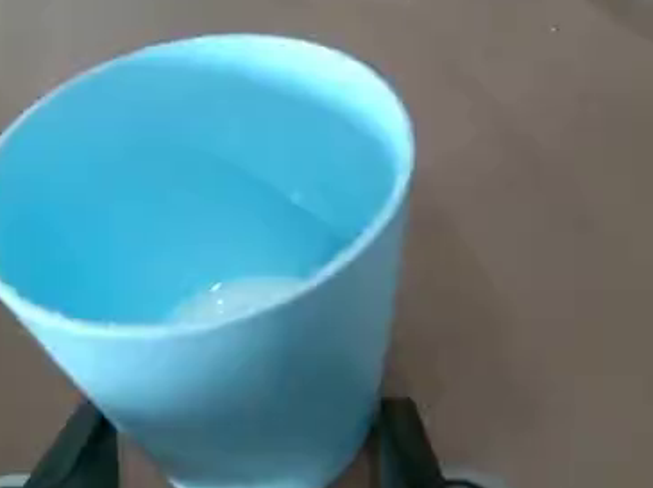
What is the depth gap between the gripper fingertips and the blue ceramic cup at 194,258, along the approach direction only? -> Approx. 2 cm
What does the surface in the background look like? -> A plain brown surface
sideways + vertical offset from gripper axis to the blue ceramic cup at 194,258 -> Left 2 cm, up 3 cm
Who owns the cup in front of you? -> I can't tell from the photo who owns it.
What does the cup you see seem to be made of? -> Plastic, by the look of it
